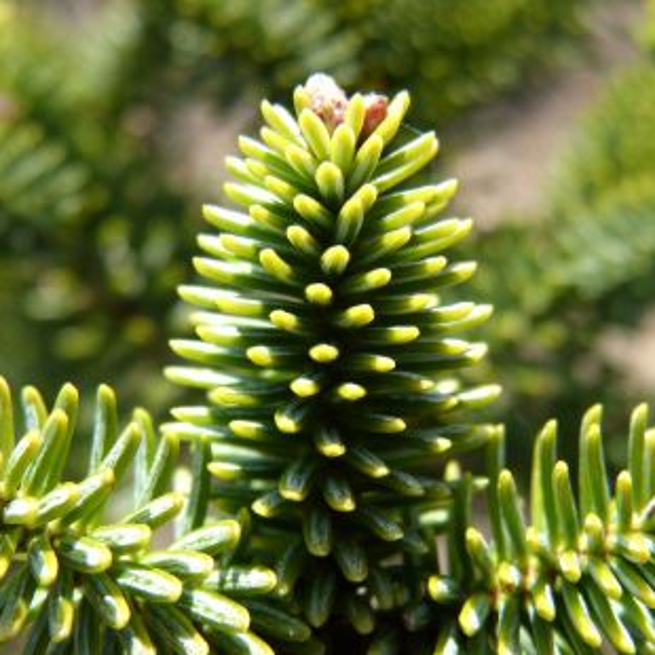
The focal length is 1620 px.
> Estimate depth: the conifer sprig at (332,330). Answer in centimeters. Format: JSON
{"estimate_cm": 22.0}
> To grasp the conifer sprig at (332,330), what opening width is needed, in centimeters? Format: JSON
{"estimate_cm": 4.2}
